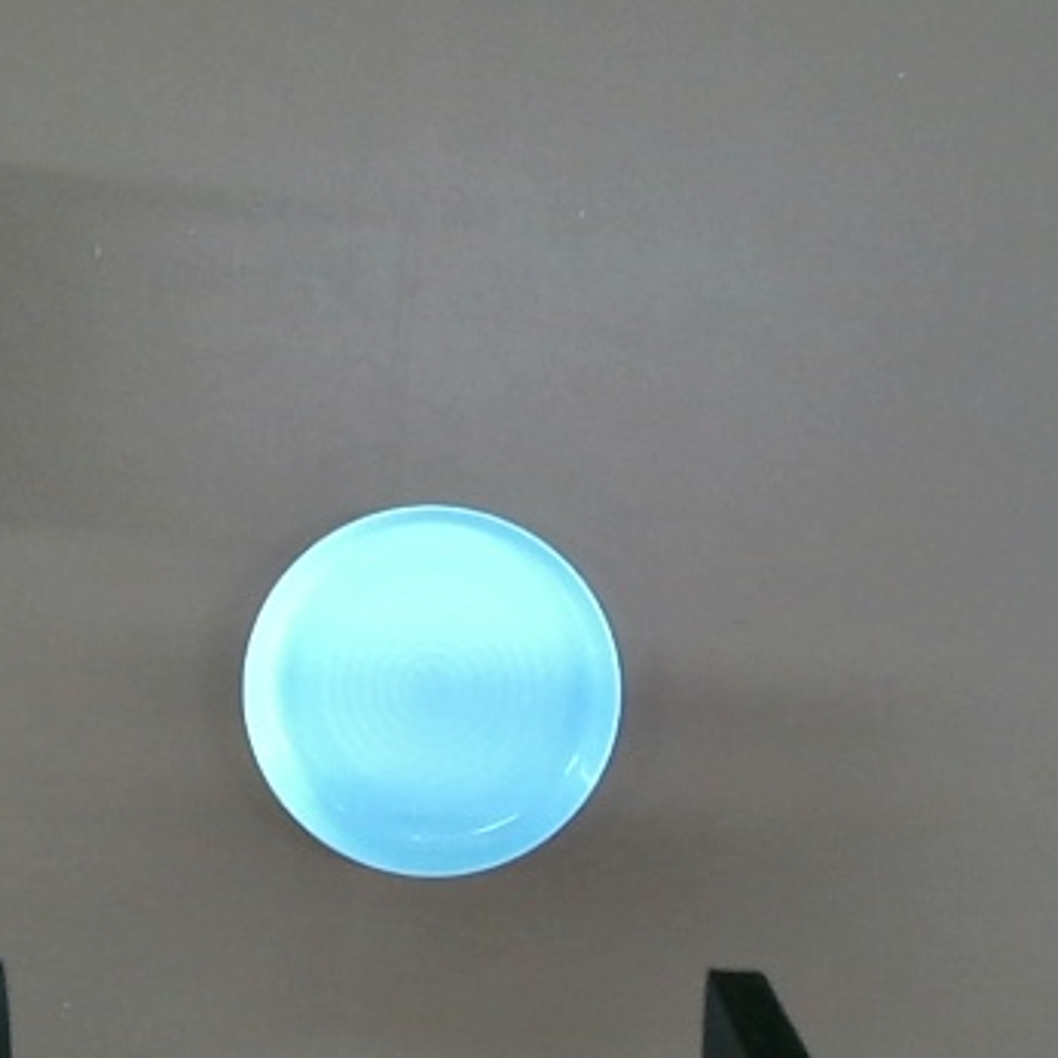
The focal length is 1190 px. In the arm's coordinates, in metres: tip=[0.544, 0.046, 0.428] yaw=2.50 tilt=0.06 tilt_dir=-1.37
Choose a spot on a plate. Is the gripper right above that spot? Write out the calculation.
Plate: at (429, 662)
Spot straight below the gripper: (458, 622)
Offset right in the picture ≈ -0.015 m
Offset up in the picture ≈ -0.020 m
Picture right, in the arm's axes = (cos(yaw), sin(yaw)) = (cos(2.50), sin(2.50)) = (-0.801, 0.598)
Picture up, in the arm's axes = (-sin(yaw), cos(yaw)) = (-0.598, -0.801)
Move = offset right × picture right + offset up × picture up = -0.015 × (-0.801, 0.598) + (-0.020) × (-0.598, -0.801) = (0.024, 0.007) m
Goal = tip + move = (0.544, 0.046) + (0.024, 0.007) = (0.568, 0.053) m
Length of the move = √(0.024² + 0.007²) = 0.025 m
Lined up (within 0.02 m)? 0.025 ≥ 0.02, so no
